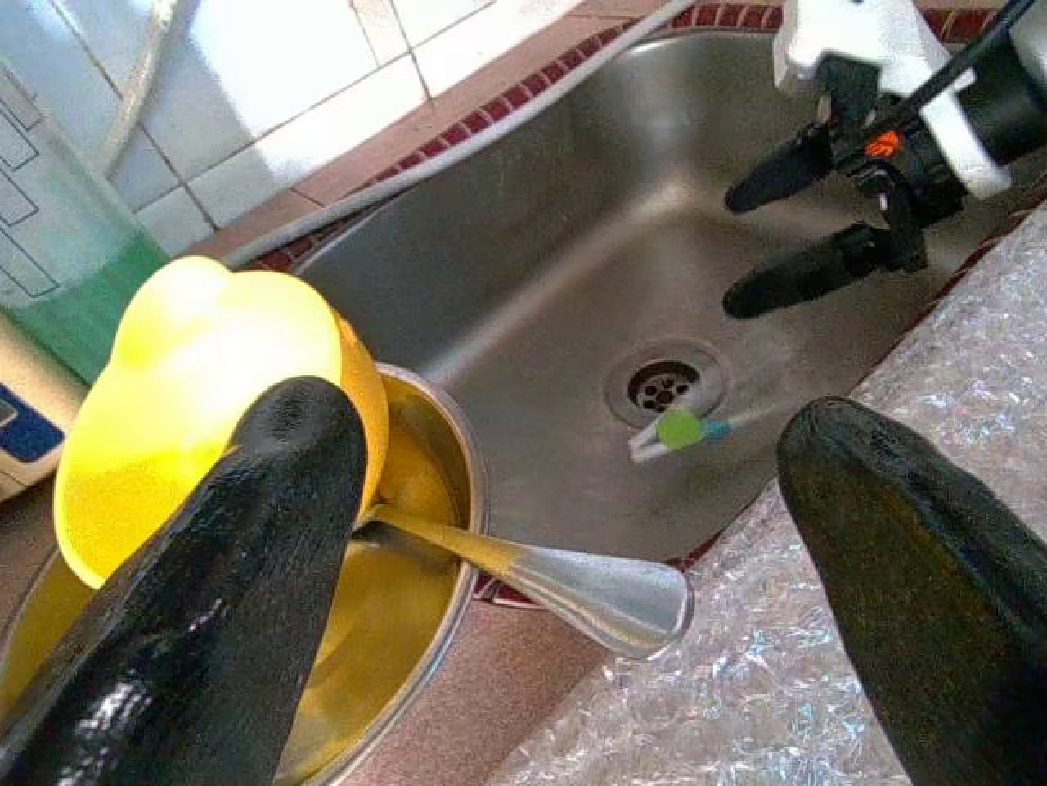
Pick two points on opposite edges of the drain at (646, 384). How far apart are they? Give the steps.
Actual span ≈ 8.2 cm
Opposite edges: (606, 394), (720, 368)
Span in the image = √((720 - 606)² + (394 - 368)²) = 117 px
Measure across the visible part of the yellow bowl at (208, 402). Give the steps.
Actual span ≈ 11.0 cm
Opposite edges: (66, 444), (368, 356)
Span in the image = √((368 - 66)² + (444 - 356)²) = 315 px
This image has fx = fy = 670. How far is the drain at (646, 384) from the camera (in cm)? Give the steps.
Depth = focal length · actual span / span in the image = 670 · 8.2 / 117 = 47.0 cm
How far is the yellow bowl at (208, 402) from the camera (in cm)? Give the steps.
Depth = focal length · actual span / span in the image = 670 · 11.0 / 315 = 23.4 cm
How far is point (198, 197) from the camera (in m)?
0.445
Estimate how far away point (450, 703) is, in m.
0.189
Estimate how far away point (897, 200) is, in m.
0.249
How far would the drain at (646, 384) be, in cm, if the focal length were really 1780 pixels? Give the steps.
Depth = focal length · actual span / span in the image = 1780 · 8.2 / 117 = 124.8 cm
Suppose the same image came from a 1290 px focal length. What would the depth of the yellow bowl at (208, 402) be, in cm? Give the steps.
Depth = focal length · actual span / span in the image = 1290 · 11.0 / 315 = 45.0 cm
